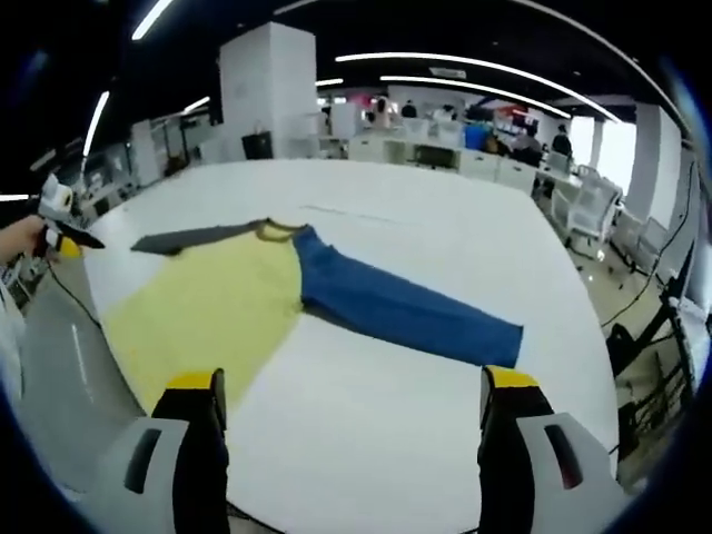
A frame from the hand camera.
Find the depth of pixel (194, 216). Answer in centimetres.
Maybe 63.7cm.
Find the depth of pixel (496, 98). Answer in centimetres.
Maybe 513.4cm.
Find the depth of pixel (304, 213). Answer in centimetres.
Maybe 58.8cm.
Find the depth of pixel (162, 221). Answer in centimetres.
Maybe 63.8cm.
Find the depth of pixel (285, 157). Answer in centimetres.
Maybe 282.9cm.
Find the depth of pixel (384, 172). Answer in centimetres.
Maybe 90.7cm.
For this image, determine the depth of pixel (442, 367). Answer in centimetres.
That's 23.8cm.
